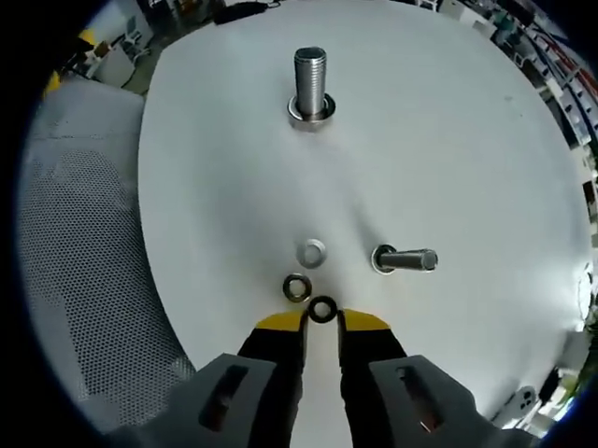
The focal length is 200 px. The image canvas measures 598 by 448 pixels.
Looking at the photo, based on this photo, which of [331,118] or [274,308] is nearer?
[274,308]

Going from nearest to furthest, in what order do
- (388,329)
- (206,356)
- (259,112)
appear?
(388,329) → (206,356) → (259,112)

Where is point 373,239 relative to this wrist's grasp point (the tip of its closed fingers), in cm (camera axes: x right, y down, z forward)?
(2.9, -4.5, 0.2)

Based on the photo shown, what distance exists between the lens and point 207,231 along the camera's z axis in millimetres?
130

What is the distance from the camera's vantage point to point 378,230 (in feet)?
0.43

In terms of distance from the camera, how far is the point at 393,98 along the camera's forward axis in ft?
0.50

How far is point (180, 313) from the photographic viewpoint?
0.12 metres

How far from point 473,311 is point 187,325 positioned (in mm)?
240

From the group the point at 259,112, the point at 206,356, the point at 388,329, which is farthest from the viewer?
the point at 259,112

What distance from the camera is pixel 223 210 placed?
13.3cm

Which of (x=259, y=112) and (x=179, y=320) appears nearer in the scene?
(x=179, y=320)

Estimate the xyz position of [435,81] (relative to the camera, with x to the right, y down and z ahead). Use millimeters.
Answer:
(153, -180, 163)

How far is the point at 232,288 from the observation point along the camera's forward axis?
0.12 meters

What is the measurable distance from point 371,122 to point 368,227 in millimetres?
90

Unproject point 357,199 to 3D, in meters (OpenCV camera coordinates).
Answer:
(0.031, -0.018, 0.135)

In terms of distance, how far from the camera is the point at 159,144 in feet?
0.48

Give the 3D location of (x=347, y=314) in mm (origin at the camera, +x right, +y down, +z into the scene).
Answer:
(18, 48, 99)

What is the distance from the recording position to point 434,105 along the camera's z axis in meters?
0.15

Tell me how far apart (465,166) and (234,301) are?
0.23 m

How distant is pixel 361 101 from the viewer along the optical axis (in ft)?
0.49

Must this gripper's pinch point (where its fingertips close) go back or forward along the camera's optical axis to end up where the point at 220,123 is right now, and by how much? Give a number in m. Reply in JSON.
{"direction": "forward", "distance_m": 0.019}

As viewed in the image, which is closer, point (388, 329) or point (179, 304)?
point (388, 329)

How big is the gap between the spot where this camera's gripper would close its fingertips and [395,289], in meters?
0.05

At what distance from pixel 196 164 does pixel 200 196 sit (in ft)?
0.10

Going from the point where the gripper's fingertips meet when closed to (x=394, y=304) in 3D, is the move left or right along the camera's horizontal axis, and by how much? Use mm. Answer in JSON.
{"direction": "right", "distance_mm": 45}

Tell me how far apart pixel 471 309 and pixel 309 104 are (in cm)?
21.1

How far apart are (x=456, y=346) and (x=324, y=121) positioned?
218mm
